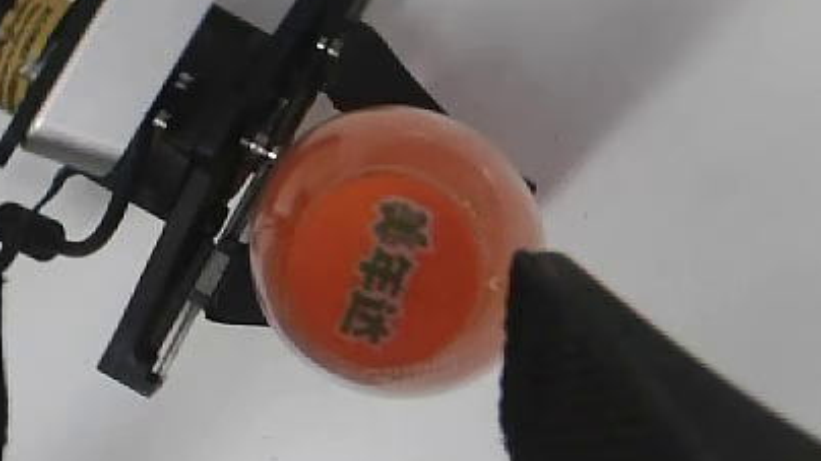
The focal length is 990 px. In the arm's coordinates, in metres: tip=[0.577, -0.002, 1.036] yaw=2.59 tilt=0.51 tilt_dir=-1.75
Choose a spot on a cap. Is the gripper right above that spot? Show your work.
Cap: at (395, 248)
Going straight down, the gripper lands at: (292, 302)
Error right in the image ≈ 0.015 m
Error up in the image ≈ 0.008 m
Image right, in the arm's axes = (cos(yaw), sin(yaw)) = (cos(2.59), sin(2.59)) = (-0.852, 0.524)
Image up, in the arm's axes = (-sin(yaw), cos(yaw)) = (-0.524, -0.852)
Move = error right × image right + error up × image up = 0.015 × (-0.852, 0.524) + 0.008 × (-0.524, -0.852) = (-0.017, 0.001) m
Goal = tip + move = (0.577, -0.002) + (-0.017, 0.001) = (0.560, -0.001) m
Distance to move = √((-0.017)² + 0.001²) = 0.017 m
Lined up (within 0.02 m)? 0.017 < 0.02, so yes
